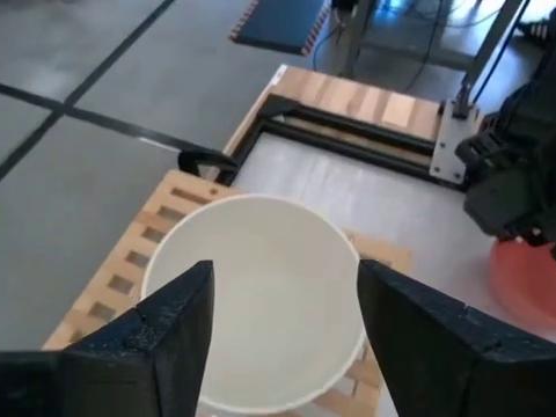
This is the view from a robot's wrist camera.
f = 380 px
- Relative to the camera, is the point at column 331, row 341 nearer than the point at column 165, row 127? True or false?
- True.
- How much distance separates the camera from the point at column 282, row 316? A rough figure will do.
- 31 centimetres.
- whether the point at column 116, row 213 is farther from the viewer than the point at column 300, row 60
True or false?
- False.
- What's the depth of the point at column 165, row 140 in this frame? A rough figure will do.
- 172 centimetres.
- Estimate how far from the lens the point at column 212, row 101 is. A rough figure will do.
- 191 centimetres.
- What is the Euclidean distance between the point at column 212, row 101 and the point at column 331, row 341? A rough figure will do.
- 181 centimetres.
